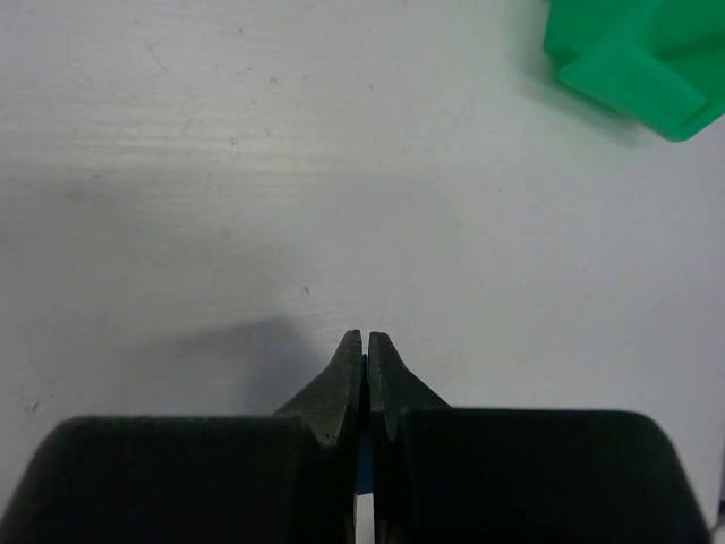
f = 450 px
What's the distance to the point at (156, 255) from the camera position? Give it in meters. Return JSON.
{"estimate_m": 0.149}

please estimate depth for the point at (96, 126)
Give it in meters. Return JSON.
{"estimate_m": 0.133}

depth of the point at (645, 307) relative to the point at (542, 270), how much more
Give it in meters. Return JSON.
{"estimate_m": 0.070}

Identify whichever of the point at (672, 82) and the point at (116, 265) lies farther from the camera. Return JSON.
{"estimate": "point at (672, 82)"}

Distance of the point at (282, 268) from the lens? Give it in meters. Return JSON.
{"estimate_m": 0.175}

